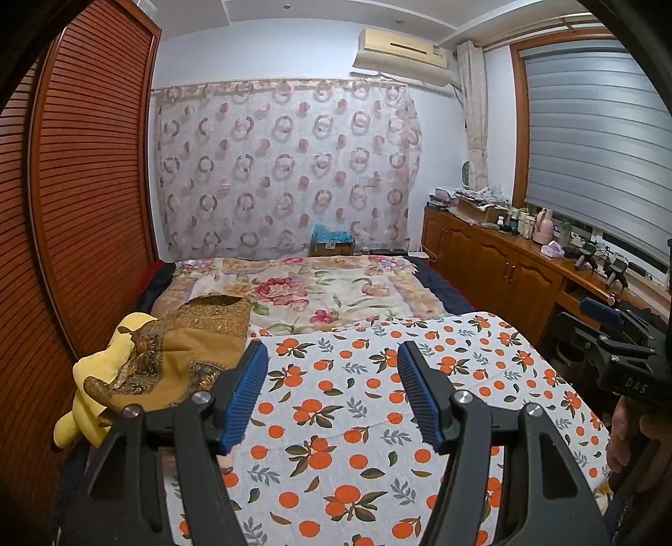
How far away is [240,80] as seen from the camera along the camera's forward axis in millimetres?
1499

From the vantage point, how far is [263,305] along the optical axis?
3.464 feet

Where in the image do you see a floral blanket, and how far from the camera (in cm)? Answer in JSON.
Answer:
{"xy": [328, 290], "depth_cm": 121.8}

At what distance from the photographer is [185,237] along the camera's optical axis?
75.84 inches

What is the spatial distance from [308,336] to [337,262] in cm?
105.8

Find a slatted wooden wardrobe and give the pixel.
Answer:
(84,189)

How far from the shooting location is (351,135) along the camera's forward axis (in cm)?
187.8

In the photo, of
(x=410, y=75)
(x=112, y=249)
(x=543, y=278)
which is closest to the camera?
(x=112, y=249)

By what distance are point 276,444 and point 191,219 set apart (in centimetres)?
208.2

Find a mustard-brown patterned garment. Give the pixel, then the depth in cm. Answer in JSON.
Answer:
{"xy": [198, 340], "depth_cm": 32.7}

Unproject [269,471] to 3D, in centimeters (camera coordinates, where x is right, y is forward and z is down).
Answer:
(-7.2, 22.5, 21.4)

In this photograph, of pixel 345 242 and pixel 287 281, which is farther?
pixel 345 242

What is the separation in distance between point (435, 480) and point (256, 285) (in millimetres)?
1147

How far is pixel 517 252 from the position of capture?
1255mm

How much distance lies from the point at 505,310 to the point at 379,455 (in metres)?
1.53

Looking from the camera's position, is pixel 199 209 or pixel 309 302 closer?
pixel 309 302

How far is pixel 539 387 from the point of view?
310 mm

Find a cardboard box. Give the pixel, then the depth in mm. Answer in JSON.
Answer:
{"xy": [332, 246], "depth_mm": 2008}

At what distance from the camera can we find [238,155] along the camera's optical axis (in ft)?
5.80

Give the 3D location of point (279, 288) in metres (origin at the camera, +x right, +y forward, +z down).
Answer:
(-0.253, 1.210, 0.042)

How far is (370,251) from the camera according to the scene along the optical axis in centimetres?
222.1

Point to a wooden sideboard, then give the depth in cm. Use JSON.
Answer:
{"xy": [496, 261], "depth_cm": 144.0}
